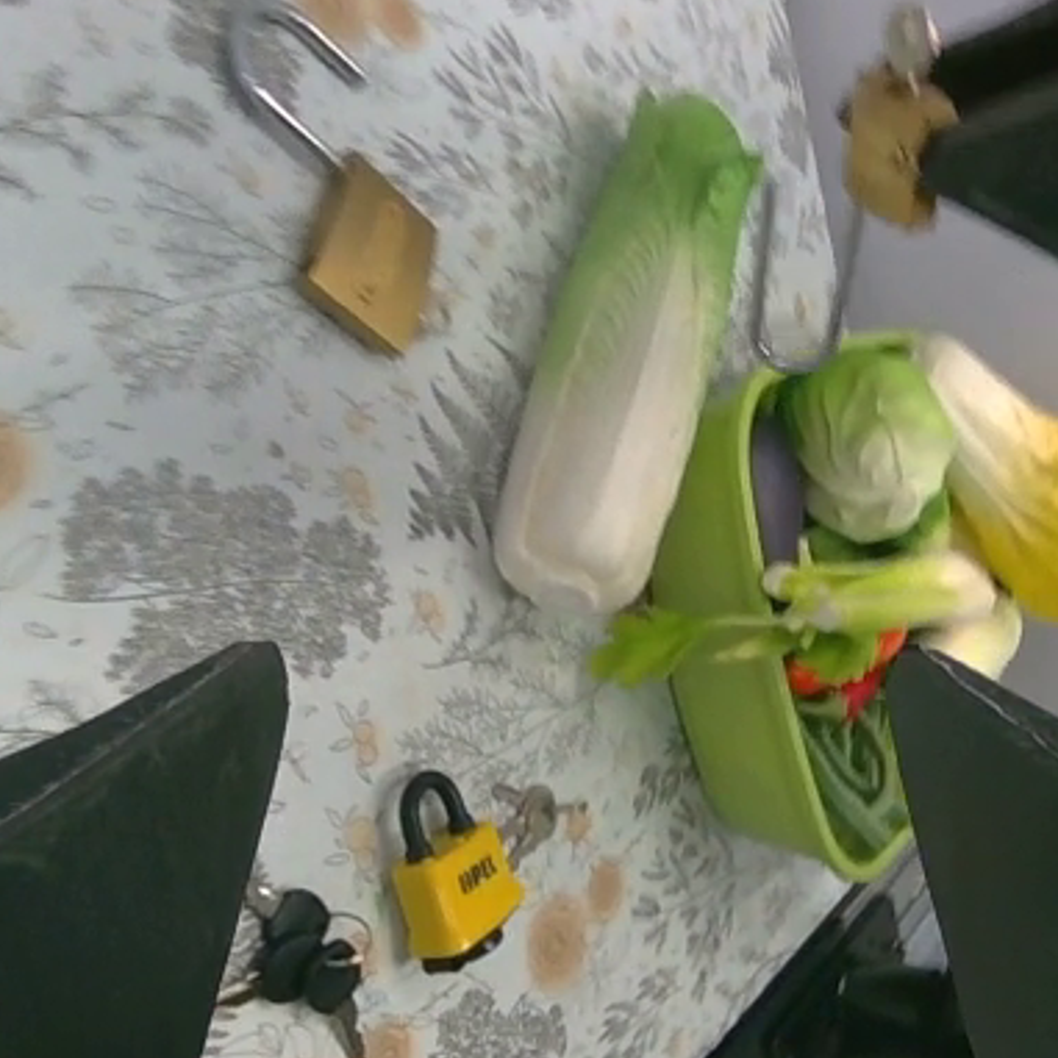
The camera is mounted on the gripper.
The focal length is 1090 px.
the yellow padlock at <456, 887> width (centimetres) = 4.5
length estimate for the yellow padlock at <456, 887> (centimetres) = 6.9
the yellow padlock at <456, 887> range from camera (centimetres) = 39.6
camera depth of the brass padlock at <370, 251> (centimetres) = 41.9
